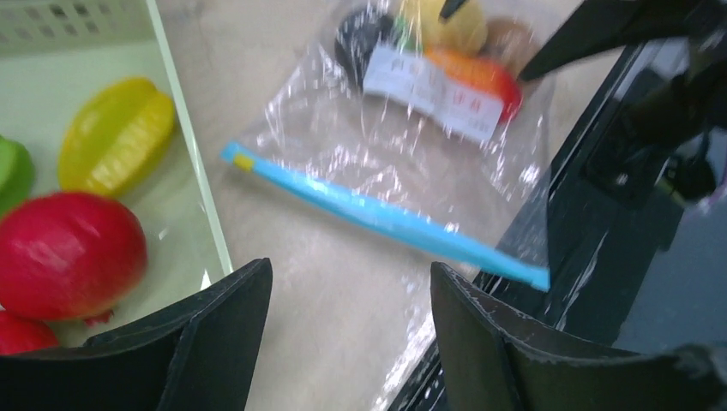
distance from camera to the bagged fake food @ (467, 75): 0.32 m.
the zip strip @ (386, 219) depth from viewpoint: 0.27 m.
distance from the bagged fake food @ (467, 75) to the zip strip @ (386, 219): 0.15 m.
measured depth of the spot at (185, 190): 0.28 m.
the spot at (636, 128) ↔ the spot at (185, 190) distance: 0.44 m.
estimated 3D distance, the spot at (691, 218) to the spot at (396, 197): 0.32 m.
